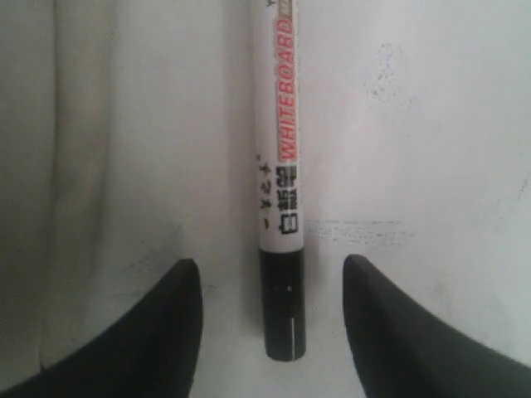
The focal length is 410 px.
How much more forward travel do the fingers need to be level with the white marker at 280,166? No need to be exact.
14 mm
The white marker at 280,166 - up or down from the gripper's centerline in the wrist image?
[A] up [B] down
A
